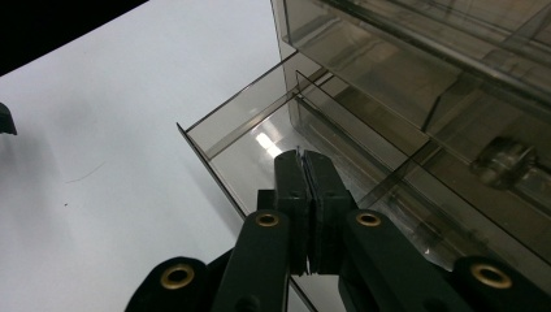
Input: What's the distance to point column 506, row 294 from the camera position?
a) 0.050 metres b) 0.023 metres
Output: a) 0.050 metres
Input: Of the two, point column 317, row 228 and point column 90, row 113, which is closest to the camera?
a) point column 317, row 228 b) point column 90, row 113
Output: a) point column 317, row 228
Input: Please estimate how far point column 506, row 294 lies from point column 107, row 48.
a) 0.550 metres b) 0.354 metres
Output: b) 0.354 metres
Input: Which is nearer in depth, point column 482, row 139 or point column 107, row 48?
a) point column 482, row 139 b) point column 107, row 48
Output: a) point column 482, row 139
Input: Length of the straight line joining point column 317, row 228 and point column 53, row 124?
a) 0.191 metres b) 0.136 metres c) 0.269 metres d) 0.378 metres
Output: c) 0.269 metres
